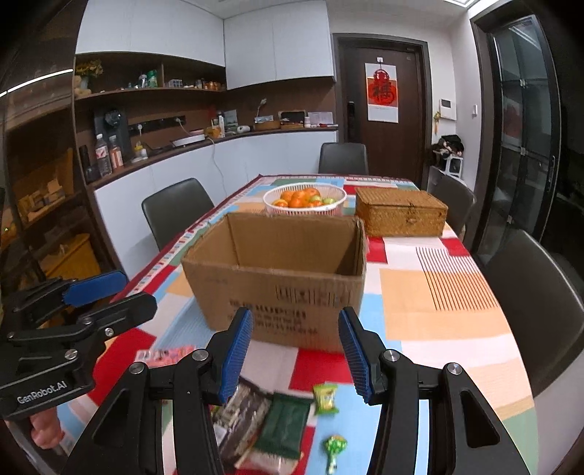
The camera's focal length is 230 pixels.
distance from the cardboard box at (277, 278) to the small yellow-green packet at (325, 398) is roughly 16.1 cm
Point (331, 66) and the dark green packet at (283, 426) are 215.8 cm apart.
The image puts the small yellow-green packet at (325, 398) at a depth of 23.1 cm.
